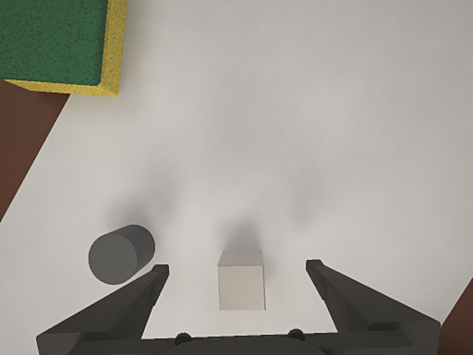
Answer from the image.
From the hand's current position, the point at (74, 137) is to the left.
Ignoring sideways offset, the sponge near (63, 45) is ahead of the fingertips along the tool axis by 33 millimeters.
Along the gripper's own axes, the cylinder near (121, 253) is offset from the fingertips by 72 millimeters to the left, 4 millimeters up and 9 millimeters forward.
